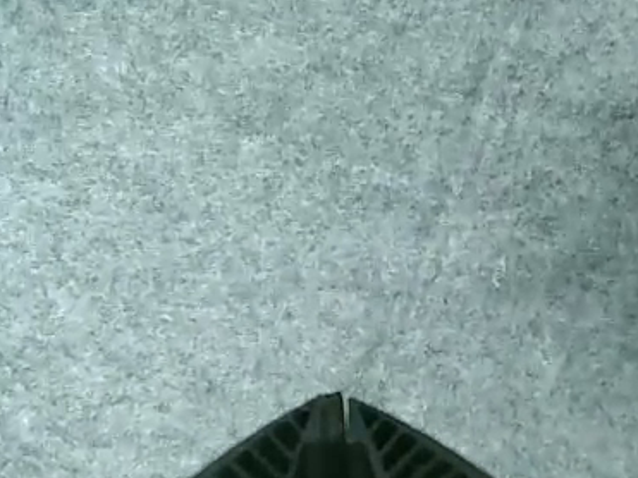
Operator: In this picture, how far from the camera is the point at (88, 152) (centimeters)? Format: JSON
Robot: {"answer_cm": 25.5}
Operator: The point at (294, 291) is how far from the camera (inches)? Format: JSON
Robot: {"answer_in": 9.6}
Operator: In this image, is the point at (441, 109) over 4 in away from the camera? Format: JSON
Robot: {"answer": true}
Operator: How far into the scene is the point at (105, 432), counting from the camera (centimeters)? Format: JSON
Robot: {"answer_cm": 25.6}
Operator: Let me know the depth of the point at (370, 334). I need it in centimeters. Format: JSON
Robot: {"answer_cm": 23.9}
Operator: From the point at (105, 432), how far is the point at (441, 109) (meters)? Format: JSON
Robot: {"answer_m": 0.148}
